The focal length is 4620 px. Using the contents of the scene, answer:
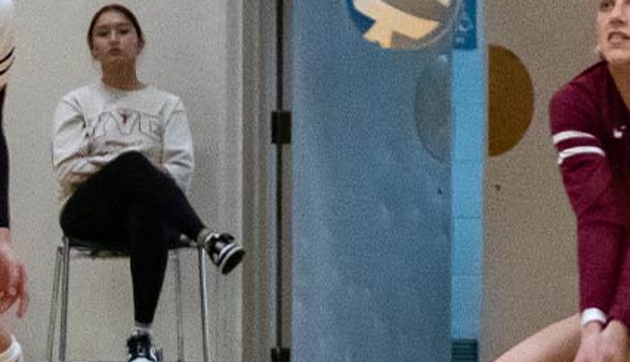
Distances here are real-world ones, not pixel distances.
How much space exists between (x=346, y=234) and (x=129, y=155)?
9.12 feet

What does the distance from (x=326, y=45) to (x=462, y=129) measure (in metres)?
5.64

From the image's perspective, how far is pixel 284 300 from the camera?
78.1 feet

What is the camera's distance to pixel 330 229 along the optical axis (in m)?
24.1

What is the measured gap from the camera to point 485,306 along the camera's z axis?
23.6m

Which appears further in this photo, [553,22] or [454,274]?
[454,274]

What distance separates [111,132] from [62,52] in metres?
1.35

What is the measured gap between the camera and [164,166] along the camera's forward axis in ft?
73.4

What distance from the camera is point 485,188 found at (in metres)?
23.5

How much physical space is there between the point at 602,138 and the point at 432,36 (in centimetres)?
872

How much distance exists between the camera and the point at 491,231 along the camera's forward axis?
925 inches

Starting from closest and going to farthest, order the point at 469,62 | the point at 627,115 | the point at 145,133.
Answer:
the point at 627,115 → the point at 145,133 → the point at 469,62

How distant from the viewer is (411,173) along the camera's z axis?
81.7 feet

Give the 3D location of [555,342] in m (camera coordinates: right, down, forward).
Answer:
(0.48, 0.32, 9.28)

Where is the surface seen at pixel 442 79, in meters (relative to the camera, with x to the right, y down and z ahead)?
(0.69, -0.55, 24.91)

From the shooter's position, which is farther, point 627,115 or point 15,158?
point 15,158

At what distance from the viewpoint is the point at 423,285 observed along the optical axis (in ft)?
82.6

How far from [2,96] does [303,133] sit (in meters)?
13.1

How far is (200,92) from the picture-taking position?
23219 millimetres

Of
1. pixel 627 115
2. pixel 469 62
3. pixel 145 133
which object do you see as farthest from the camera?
pixel 469 62

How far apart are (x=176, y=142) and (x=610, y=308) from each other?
528 inches

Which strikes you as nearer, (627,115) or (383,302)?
(627,115)

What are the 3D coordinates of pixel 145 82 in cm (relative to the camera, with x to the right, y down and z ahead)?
(-85, -50, 2330)
